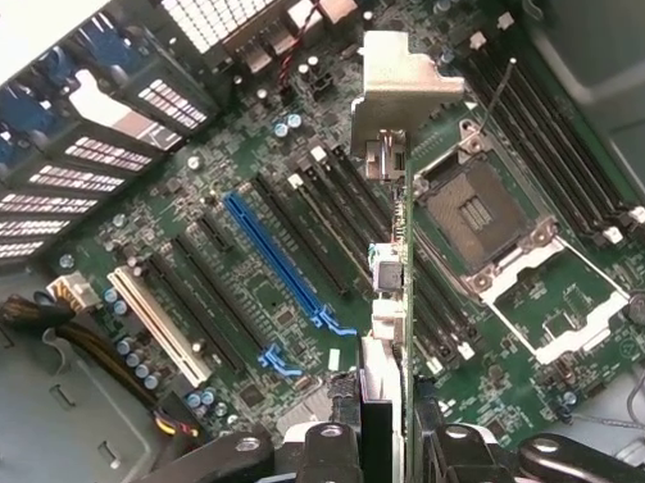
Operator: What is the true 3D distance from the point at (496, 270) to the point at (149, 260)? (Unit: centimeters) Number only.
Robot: 21.3
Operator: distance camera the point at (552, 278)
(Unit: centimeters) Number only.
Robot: 31.4
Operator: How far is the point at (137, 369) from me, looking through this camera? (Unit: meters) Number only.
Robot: 0.317
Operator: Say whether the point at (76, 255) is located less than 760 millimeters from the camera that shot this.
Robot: yes
